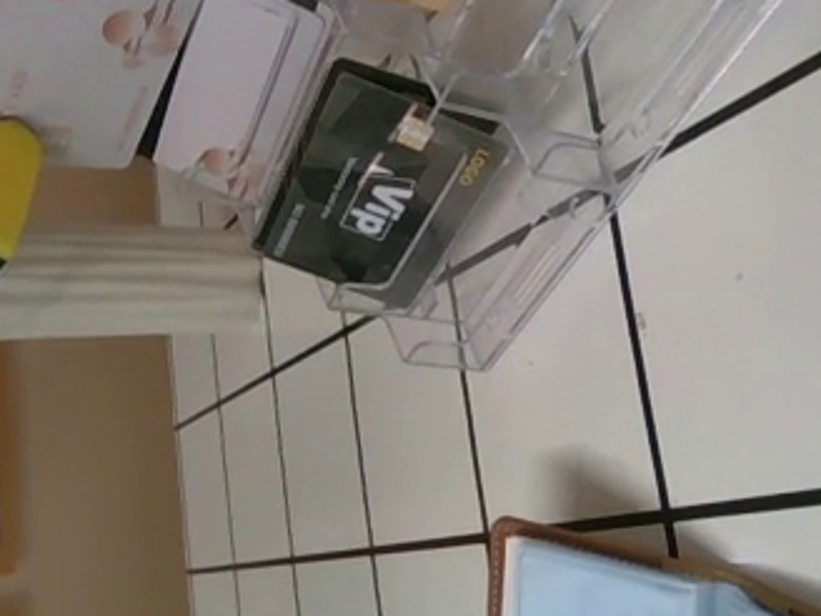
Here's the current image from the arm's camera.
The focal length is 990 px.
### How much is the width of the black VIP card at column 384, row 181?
0.056 meters

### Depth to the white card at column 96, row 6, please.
0.276 meters

